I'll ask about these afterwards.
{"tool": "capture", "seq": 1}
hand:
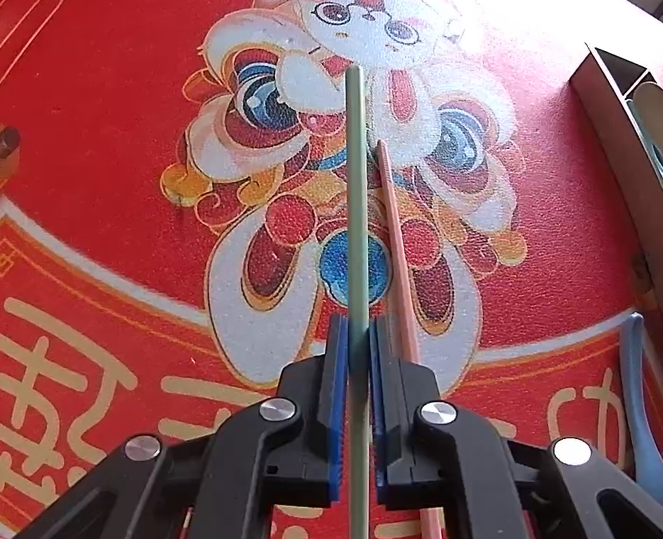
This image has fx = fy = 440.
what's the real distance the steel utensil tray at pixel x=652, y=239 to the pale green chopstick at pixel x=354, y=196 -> The distance of the steel utensil tray at pixel x=652, y=239 from the pale green chopstick at pixel x=354, y=196 is about 235 mm.
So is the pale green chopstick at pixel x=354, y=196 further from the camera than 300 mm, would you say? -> No
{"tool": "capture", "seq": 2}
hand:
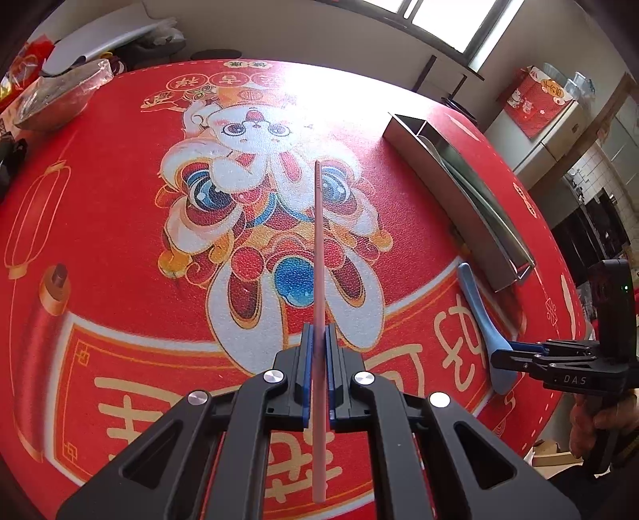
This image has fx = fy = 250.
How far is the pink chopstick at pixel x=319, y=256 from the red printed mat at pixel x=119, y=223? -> The vector from the pink chopstick at pixel x=319, y=256 to the red printed mat at pixel x=119, y=223 has a length of 166 mm.
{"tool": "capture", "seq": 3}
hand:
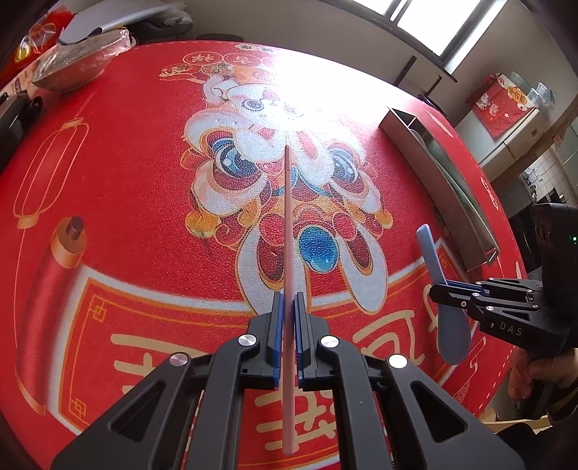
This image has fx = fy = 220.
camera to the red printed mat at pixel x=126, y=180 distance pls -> In this image, the depth of the red printed mat at pixel x=126, y=180 is roughly 147 mm.
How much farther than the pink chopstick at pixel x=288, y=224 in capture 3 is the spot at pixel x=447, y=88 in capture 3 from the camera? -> The spot at pixel x=447, y=88 in capture 3 sits deeper in the scene than the pink chopstick at pixel x=288, y=224 in capture 3, by 976 mm.
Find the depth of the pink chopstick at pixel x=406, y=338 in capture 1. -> The depth of the pink chopstick at pixel x=406, y=338 in capture 1 is 195 mm.
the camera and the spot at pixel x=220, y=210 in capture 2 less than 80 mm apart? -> No
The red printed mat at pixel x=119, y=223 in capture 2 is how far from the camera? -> The camera is separated from the red printed mat at pixel x=119, y=223 in capture 2 by 151 mm.
